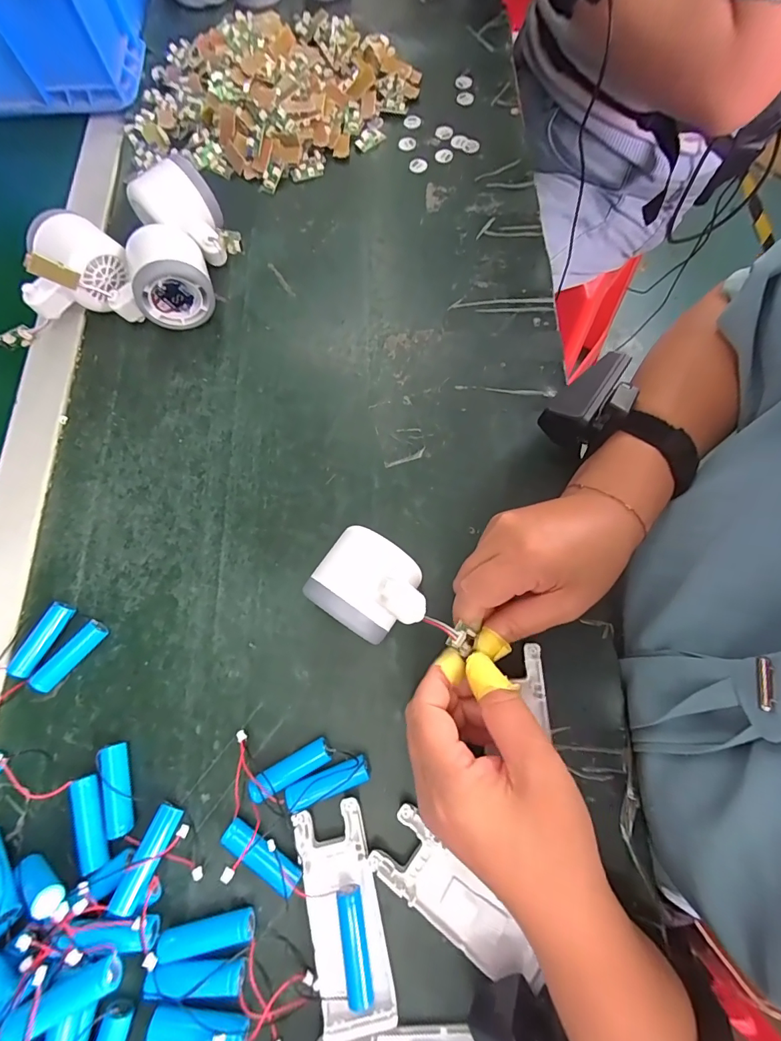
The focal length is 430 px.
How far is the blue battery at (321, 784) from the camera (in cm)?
25.8
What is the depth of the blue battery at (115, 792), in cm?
26.2
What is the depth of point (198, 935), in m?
0.232
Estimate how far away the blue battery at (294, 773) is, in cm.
26.3
